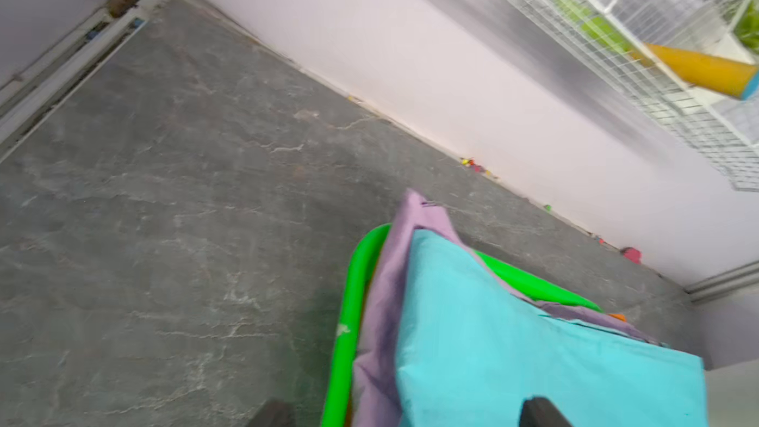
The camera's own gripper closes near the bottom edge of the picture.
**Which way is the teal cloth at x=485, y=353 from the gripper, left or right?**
The teal cloth at x=485, y=353? right.

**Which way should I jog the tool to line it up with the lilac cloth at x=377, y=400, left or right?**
Left for the lilac cloth at x=377, y=400.

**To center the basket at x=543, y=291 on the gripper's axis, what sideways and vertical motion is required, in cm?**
To line the gripper up with the basket at x=543, y=291 in its own frame, it should move 16.8 cm to the right and 18.2 cm down.

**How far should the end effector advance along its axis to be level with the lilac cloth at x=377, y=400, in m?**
Around 0.109 m forward.

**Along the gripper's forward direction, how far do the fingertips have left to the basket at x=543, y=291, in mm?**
Something like 273 mm.

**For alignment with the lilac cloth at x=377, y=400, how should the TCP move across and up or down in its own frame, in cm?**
The gripper should go 1.5 cm to the left and 13.9 cm down.

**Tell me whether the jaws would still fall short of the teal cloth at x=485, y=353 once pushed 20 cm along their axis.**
no

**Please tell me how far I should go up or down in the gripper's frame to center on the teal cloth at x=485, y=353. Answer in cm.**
The up/down offset of the teal cloth at x=485, y=353 from the tool axis, in gripper coordinates, is 14.4 cm down.

